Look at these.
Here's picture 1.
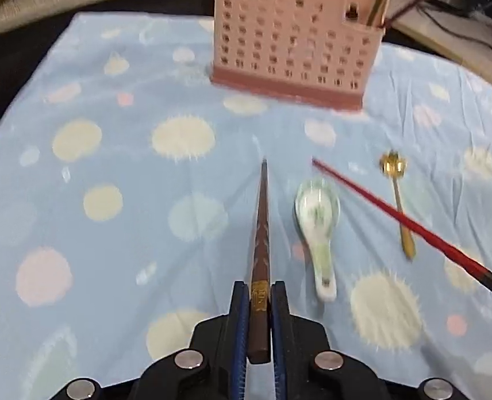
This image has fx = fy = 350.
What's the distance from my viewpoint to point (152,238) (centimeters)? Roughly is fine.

About 26 cm.

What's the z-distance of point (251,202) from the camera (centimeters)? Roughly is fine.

About 29 cm.

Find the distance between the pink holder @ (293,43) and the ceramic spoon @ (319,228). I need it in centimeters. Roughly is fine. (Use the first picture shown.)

About 20 cm.

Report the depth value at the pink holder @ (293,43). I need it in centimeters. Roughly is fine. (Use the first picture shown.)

About 35 cm.

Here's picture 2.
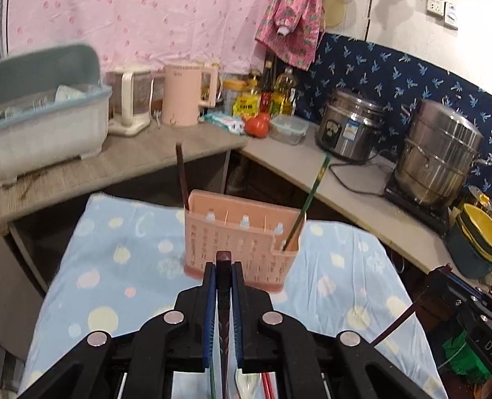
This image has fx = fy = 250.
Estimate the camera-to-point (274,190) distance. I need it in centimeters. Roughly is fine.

About 98 cm.

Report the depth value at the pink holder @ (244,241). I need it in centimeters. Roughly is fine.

About 36 cm.

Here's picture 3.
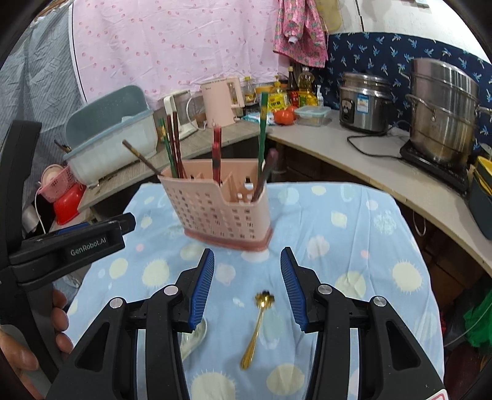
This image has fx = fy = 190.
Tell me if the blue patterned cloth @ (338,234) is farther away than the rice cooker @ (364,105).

No.

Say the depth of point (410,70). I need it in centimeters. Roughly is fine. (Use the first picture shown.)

About 46 cm.

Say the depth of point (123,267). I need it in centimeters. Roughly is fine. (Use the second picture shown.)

About 41 cm.

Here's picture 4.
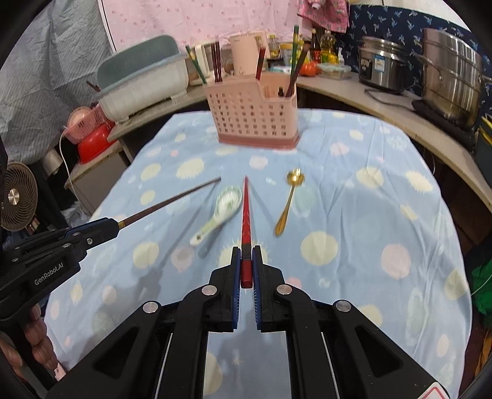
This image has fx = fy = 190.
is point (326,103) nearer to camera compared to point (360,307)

No.

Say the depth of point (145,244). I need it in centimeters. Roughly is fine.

About 26 cm.

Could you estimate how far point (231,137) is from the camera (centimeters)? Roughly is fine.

About 40 cm.

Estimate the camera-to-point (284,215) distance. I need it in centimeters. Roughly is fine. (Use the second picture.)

About 41 cm.

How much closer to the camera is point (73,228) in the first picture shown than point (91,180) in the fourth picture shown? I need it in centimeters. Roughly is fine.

37 cm.

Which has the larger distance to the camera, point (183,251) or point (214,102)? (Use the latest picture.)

Point (214,102).

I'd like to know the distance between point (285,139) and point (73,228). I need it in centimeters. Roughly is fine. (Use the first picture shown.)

About 21 cm.

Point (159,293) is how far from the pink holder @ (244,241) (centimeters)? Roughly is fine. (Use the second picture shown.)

About 17 cm.

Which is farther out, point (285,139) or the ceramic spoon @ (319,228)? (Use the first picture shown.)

Point (285,139).

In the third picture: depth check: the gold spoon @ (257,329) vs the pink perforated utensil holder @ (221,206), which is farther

The pink perforated utensil holder.

